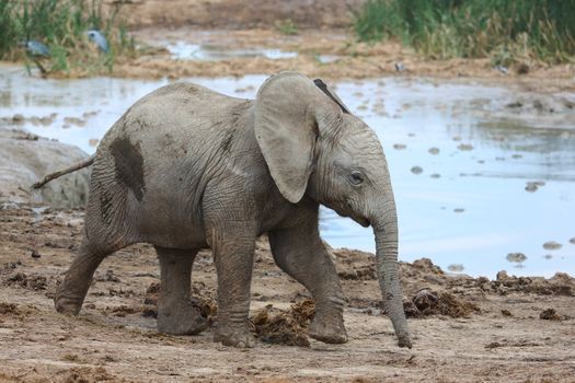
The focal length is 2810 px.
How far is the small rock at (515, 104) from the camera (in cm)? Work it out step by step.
Edge pixels: (505, 105), (523, 103)
Physical size ≈ 22.9 cm
Size in the image = √((523 − 505)² + (105 − 103)²) = 18 px
Distance from the camera = focal length × physical size ÷ size in the image = 2810 × 22.9 ÷ 18 = 3574.9 cm
